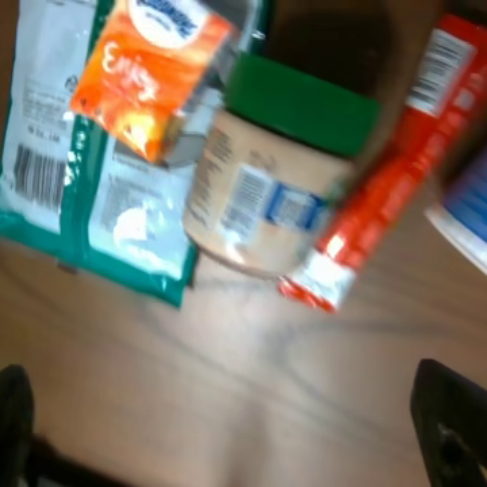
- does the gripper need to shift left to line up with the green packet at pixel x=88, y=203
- Yep
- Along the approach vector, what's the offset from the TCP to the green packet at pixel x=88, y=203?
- 0.169 m
